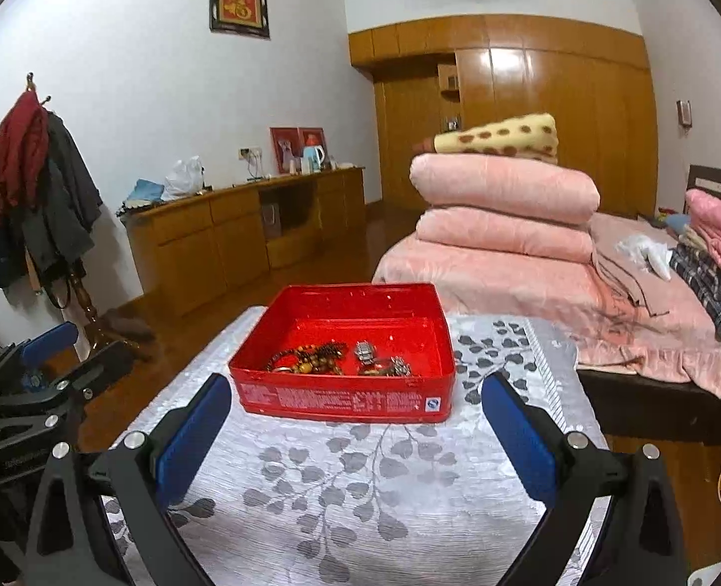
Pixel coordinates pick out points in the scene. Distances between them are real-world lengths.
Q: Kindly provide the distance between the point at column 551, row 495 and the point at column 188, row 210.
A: I'd say 5.7 ft.
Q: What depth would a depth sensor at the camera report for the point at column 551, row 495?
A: Its depth is about 0.2 ft.
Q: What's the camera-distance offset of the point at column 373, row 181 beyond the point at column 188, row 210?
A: Close to 8.1 ft.
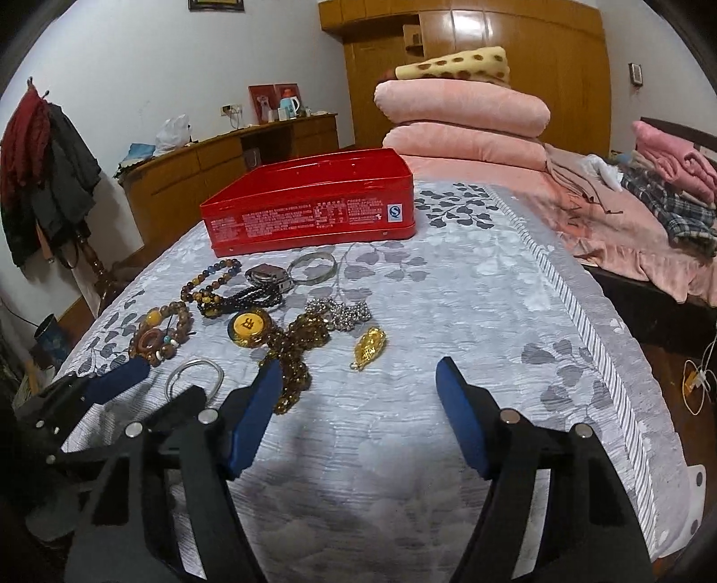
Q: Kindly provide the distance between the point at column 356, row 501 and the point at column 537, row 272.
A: I'd say 0.8 ft.
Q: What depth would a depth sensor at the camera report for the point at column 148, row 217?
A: Its depth is about 4.1 ft.
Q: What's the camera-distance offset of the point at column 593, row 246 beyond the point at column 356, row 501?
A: Close to 1.6 ft.
